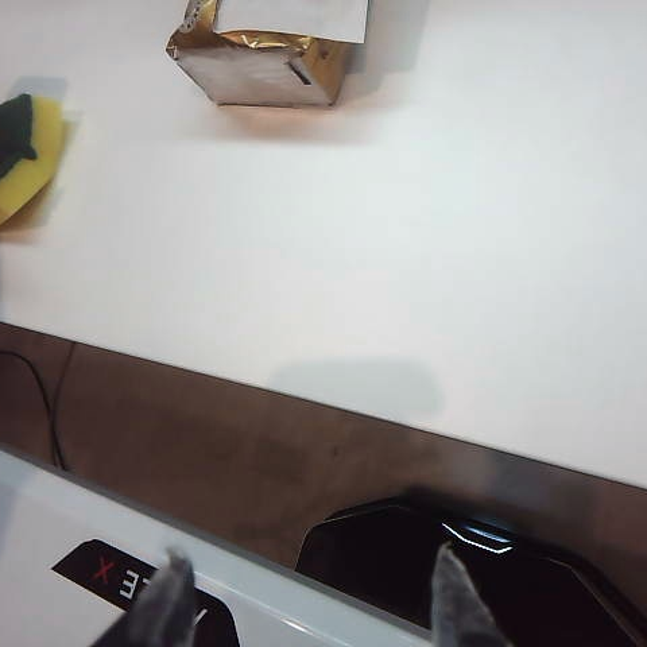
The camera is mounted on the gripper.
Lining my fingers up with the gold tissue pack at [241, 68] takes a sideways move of 76 mm to the left.
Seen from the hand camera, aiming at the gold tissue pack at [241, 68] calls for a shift up.
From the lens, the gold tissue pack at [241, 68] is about 363 mm away.
